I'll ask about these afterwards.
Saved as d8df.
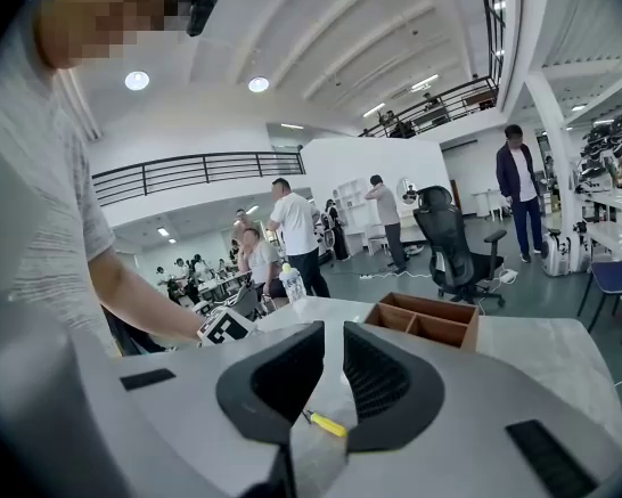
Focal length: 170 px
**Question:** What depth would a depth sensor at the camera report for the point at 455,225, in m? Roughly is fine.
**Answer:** 0.9 meters.

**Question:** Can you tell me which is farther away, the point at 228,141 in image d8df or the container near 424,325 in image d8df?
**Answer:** The point at 228,141 in image d8df.

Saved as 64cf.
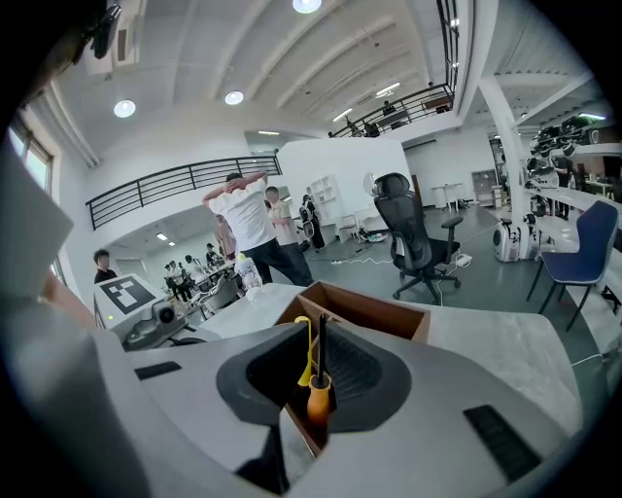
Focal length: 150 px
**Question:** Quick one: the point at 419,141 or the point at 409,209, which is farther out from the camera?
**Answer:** The point at 419,141.

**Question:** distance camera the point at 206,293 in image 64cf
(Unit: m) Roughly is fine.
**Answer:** 1.3 meters.

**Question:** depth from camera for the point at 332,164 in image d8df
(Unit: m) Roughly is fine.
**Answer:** 4.4 meters.

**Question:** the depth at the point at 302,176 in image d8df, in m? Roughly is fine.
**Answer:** 5.4 meters.

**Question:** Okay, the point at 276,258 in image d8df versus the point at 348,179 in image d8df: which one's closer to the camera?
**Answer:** The point at 276,258 in image d8df.

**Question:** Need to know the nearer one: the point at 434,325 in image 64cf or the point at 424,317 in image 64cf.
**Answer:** The point at 424,317 in image 64cf.

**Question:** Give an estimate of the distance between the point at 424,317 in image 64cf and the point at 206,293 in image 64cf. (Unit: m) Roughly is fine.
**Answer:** 1.8 meters.

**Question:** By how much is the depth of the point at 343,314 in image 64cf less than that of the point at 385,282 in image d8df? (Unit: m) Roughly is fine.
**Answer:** 2.1 meters.

